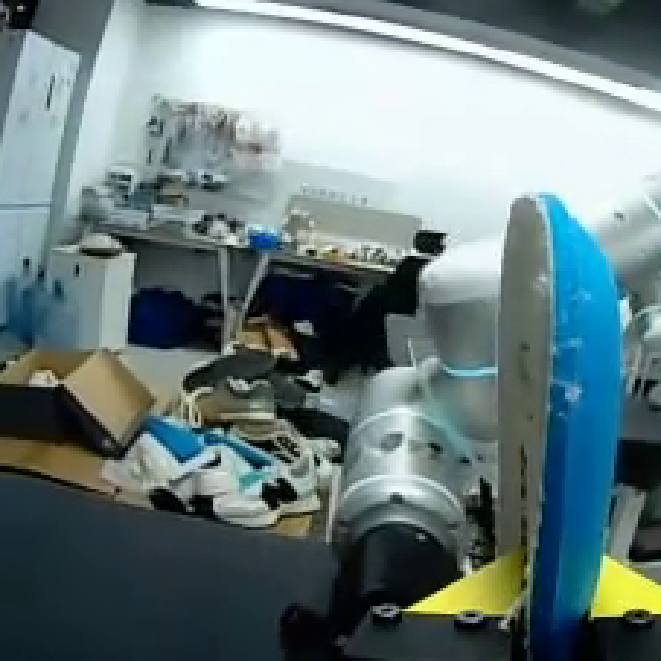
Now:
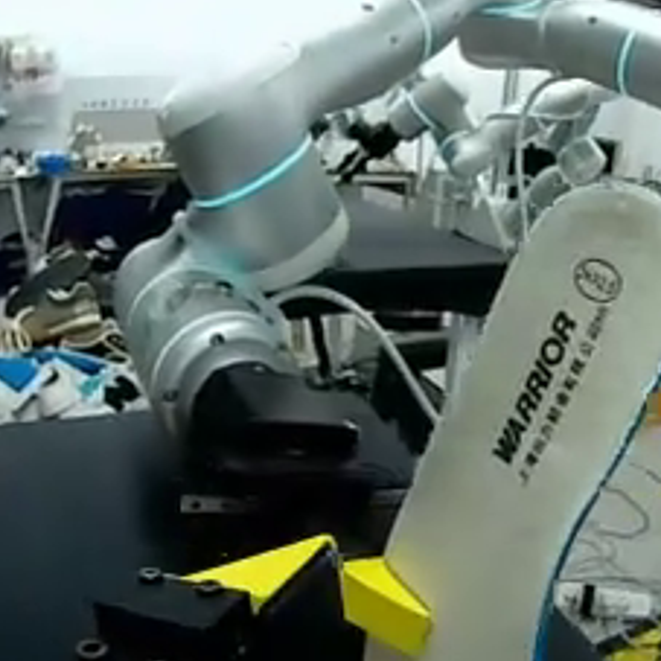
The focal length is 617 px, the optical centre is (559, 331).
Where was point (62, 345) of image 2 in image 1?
[232, 431]
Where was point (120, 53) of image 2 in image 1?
[343, 150]
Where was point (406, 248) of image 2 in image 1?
hidden
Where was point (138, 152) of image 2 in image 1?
[349, 248]
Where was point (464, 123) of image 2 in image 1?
[660, 297]
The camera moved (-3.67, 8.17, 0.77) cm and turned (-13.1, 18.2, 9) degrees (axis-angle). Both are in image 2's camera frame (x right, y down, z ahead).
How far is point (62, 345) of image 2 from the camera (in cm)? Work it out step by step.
Match in image 1: (232, 431)
Lens distortion: too large to triangulate
Depth by eye ~ 94.5 cm
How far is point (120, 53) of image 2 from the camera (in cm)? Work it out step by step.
Match in image 1: (343, 150)
Lens distortion: too large to triangulate
Depth by eye ~ 318.5 cm
